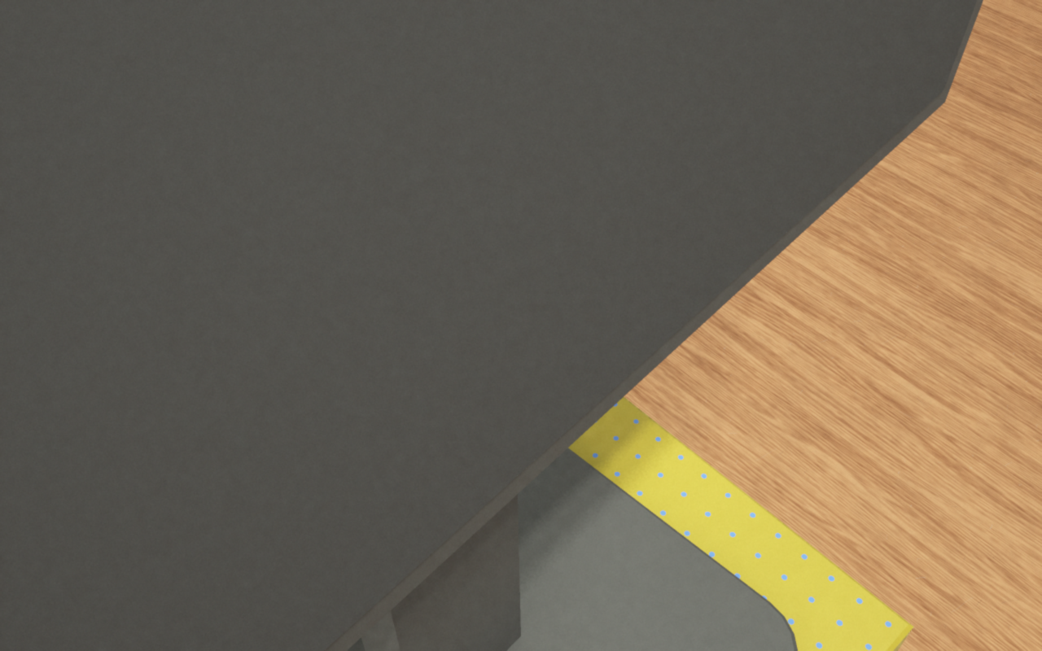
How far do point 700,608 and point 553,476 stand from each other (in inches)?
3.44

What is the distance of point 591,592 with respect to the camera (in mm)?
421

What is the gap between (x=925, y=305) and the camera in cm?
164.9

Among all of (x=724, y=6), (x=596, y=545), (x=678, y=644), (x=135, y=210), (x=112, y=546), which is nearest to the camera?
(x=135, y=210)

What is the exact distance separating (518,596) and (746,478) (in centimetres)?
111.2

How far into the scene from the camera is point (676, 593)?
0.420 m

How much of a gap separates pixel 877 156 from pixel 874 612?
190 millimetres

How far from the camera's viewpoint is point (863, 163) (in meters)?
0.382

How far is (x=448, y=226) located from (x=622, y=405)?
1.016 feet

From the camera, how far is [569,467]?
0.461m

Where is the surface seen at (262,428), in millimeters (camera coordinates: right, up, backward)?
(-48, -19, -188)

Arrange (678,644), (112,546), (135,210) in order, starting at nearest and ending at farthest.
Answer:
(135,210), (112,546), (678,644)

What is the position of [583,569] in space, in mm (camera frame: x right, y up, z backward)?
(26, -104, -427)

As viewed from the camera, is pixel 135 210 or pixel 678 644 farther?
pixel 678 644

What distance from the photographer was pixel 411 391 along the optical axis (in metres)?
0.221

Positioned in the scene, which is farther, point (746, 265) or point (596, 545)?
point (596, 545)

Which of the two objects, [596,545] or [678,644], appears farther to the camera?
[596,545]

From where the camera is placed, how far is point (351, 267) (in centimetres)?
18.2

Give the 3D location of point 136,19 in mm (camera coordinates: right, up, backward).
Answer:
(-48, 38, -125)

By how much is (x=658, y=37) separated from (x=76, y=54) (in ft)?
0.437

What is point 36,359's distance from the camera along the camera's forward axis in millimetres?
141

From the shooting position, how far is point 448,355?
0.738ft

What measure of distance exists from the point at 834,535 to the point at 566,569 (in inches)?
41.29
